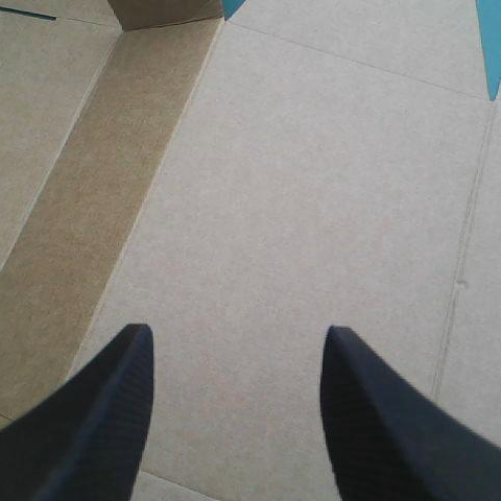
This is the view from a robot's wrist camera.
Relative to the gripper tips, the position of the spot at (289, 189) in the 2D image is higher.
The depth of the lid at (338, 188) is 32.1 cm.
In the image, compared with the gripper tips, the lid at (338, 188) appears higher.
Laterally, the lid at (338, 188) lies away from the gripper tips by 6.5 cm right.
